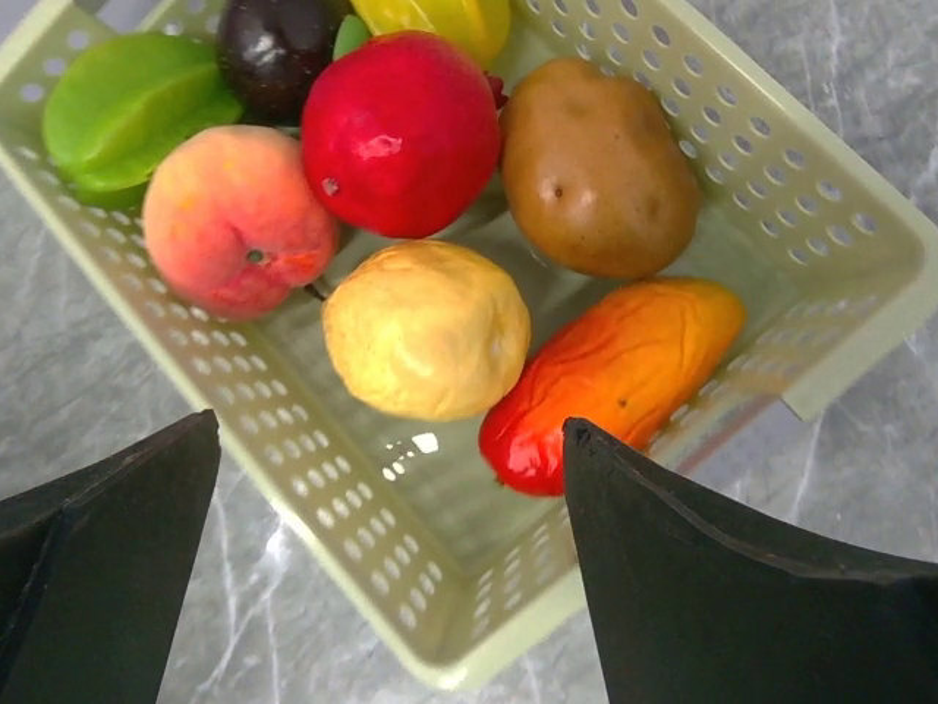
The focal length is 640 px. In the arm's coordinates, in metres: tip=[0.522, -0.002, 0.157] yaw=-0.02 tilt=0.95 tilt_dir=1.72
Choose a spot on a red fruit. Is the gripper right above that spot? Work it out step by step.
Red fruit: at (400, 132)
Spot straight below the gripper: (448, 415)
Gap right in the picture ≈ -0.011 m
Gap up in the picture ≈ 0.094 m
Picture right, in the arm's axes = (cos(yaw), sin(yaw)) = (cos(-0.02), sin(-0.02)) = (1.000, -0.020)
Picture up, in the arm's axes = (-sin(yaw), cos(yaw)) = (0.020, 1.000)
Move = gap right · picture right + gap up · picture up = -0.011 · (1.000, -0.020) + 0.094 · (0.020, 1.000) = (-0.009, 0.094) m
Target = tip + move = (0.522, -0.002) + (-0.009, 0.094) = (0.513, 0.092) m
Distance to move = √((-0.009)² + 0.094²) = 0.094 m
Lined up (within 0.02 m)? 0.094 ≥ 0.02, so no
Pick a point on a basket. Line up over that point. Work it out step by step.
Basket: at (443, 550)
Spot straight below the gripper: (448, 415)
Gap right in the picture ≈ -0.013 m
Gap up in the picture ≈ -0.062 m
Picture right, in the arm's axes = (cos(yaw), sin(yaw)) = (cos(-0.02), sin(-0.02)) = (1.000, -0.020)
Picture up, in the arm's axes = (-sin(yaw), cos(yaw)) = (0.020, 1.000)
Move = gap right · picture right + gap up · picture up = -0.013 · (1.000, -0.020) + (-0.062) · (0.020, 1.000) = (-0.014, -0.062) m
Target = tip + move = (0.522, -0.002) + (-0.014, -0.062) = (0.508, -0.064) m
Distance to move = √((-0.014)² + (-0.062)²) = 0.064 m
Lined up before moving (within 0.02 m)? 0.064 ≥ 0.02, so no
